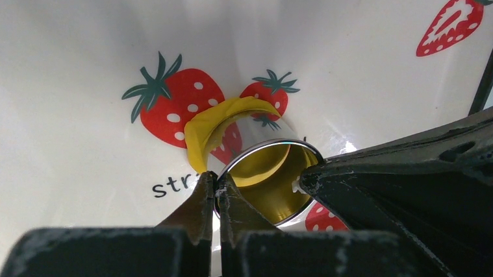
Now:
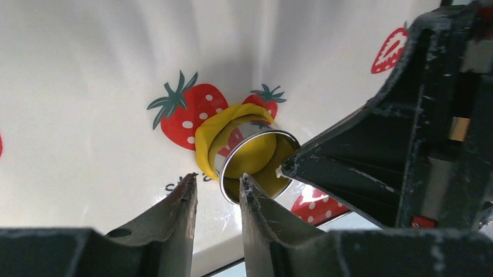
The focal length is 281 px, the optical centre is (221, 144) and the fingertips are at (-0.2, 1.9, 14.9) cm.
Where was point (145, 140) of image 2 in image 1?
[124, 134]
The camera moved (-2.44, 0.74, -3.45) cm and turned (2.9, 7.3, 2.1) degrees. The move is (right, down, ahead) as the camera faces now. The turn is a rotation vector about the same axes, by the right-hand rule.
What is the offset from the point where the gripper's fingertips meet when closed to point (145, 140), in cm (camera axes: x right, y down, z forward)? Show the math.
In image 1: (124, 134)
Lens distortion: small
Without the rotation = (124, 134) rotated by (-2.9, -7.3, -2.1) degrees = (82, 153)
Parallax in x = 82 − 145 = -63 px
Pixels from centre = 82 − 221 = -139 px
Depth = (focal length × move right − pixels from centre × move ahead) ÷ parallax = (281 × (-2.44) − (-139) × (-3.45)) ÷ (-63) = (-685.64 − 479.55) ÷ (-63) = -1165.19 ÷ (-63) = 18.5 cm
Right of the camera = (x − centre x) × depth ÷ focal length = (145 − 221) × 18.5 ÷ 281 = -5.0 cm
Down from the camera = (y − centre y) × depth ÷ focal length = (140 − 144) × 18.5 ÷ 281 = -0.3 cm
Offset = (right, down, depth) − fingertips = (-5.0, -0.3, 18.5) − (-0.2, 1.9, 14.9) = (-4.8, -2.2, 3.6) cm
If I closed now, would that point be between the fingertips? no
